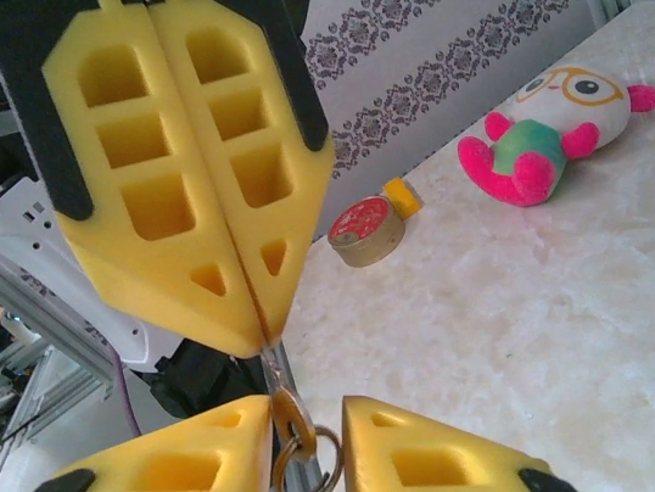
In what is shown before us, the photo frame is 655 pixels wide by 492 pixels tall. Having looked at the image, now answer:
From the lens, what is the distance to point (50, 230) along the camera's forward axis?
0.361m

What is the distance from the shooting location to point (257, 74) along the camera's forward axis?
8.8cm

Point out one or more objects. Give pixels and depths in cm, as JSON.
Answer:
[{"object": "key", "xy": [286, 395], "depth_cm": 8.6}]

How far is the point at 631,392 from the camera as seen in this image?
0.340 meters

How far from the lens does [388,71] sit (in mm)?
743

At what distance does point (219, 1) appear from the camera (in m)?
0.087

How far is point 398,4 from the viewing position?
2.319 ft

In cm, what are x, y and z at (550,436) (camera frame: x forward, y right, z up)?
(34.9, 15.9, -13.6)

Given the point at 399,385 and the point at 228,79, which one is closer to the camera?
the point at 228,79

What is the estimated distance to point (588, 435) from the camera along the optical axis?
33.5 centimetres

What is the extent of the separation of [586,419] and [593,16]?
28.04 inches

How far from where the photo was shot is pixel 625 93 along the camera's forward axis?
0.508m

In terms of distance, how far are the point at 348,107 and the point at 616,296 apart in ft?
1.575

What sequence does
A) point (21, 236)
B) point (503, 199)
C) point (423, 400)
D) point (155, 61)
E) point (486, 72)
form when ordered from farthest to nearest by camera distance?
point (486, 72) → point (503, 199) → point (423, 400) → point (21, 236) → point (155, 61)

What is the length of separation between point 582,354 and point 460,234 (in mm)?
216

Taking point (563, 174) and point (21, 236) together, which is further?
point (563, 174)

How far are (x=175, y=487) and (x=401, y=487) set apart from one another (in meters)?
0.034

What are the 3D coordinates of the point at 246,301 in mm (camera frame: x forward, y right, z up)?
(83, -14, -10)
